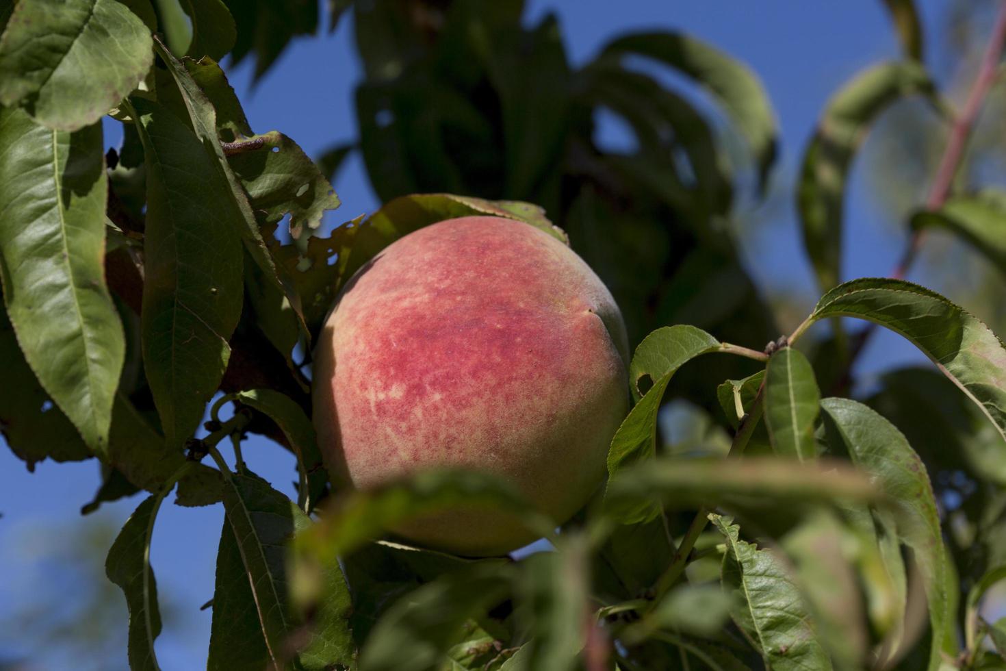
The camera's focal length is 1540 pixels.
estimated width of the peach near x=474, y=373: 7.4 centimetres
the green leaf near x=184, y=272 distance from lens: 33.6 centimetres
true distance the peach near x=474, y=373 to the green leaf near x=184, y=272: 6.8 centimetres
